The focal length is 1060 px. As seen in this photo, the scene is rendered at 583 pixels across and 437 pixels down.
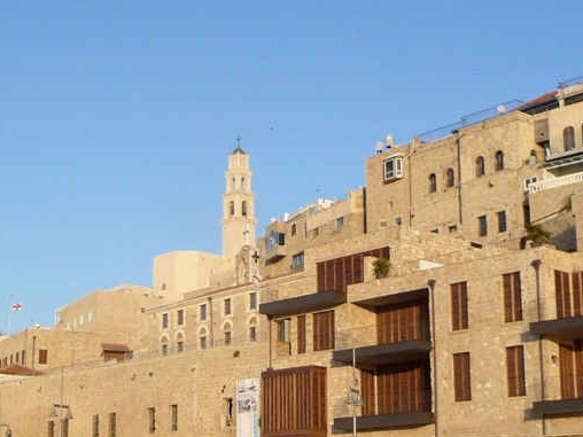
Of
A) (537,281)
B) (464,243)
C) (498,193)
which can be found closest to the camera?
(537,281)

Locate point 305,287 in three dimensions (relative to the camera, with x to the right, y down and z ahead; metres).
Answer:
(0.68, 3.41, 52.39)

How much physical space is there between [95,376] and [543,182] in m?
29.3

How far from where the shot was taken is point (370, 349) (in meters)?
45.5

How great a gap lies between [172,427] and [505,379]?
2392 centimetres

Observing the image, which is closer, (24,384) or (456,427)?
(456,427)

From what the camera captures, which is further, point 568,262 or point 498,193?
point 498,193

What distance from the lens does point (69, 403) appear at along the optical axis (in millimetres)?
67595

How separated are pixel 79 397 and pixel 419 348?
30.0 metres

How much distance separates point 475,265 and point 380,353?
5734mm

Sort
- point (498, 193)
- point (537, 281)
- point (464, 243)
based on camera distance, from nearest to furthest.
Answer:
point (537, 281) → point (464, 243) → point (498, 193)

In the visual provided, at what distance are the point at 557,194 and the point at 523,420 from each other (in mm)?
22380

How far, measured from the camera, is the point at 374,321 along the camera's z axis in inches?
1881

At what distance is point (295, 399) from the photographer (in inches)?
1921

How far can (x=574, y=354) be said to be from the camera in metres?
40.6

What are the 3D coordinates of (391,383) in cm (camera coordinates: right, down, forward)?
(437, 725, 4667)

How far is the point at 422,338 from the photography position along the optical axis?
44778mm

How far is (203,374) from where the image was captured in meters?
57.7

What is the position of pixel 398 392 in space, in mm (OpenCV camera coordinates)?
(4622, 7574, 46163)

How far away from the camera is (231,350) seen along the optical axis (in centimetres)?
5590

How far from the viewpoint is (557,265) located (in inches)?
1610

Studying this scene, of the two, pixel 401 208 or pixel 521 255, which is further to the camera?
pixel 401 208

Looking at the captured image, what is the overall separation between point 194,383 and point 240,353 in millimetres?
4520
